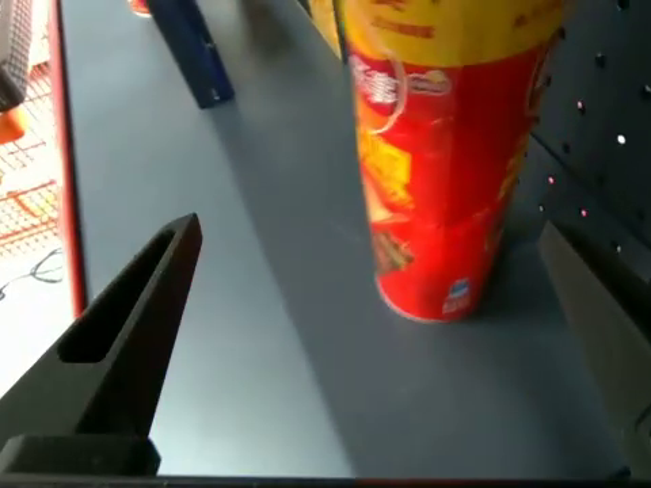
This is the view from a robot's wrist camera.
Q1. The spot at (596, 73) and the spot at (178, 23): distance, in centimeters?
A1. 28.7 centimeters

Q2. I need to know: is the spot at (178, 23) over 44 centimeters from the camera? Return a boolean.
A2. False

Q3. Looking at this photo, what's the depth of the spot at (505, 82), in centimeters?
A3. 12.8 centimeters

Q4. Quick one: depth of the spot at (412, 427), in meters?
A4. 0.240 meters

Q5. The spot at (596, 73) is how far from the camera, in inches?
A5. 7.8 inches

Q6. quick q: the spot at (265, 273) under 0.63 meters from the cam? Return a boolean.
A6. True

